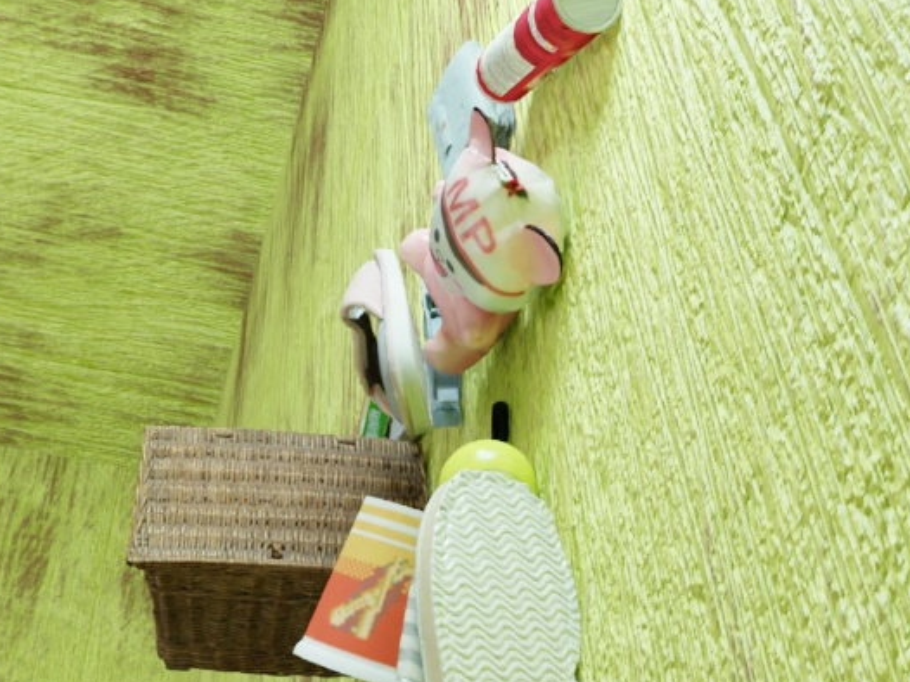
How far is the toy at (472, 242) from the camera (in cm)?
115.5
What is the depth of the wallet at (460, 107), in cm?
139.1
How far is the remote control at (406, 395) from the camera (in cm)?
144.6
